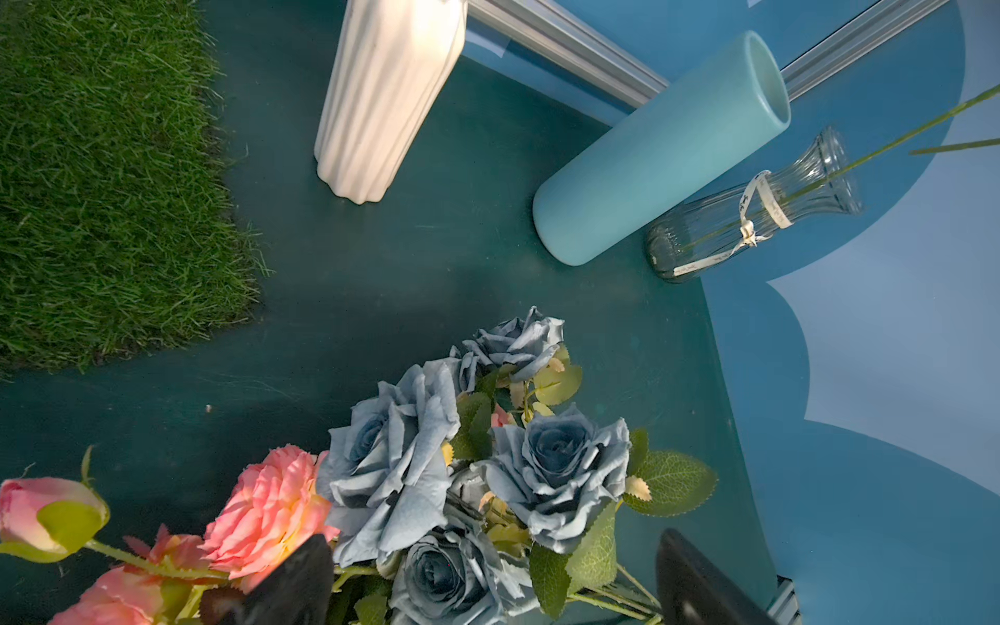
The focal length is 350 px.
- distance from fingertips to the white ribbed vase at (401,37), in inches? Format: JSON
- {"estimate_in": 7.6}
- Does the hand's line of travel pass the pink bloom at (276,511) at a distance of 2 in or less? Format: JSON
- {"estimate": false}
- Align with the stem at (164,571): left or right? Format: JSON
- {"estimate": "left"}
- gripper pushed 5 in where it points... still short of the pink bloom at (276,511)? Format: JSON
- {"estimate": false}
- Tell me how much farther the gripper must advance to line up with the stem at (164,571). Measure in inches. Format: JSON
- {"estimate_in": 1.4}
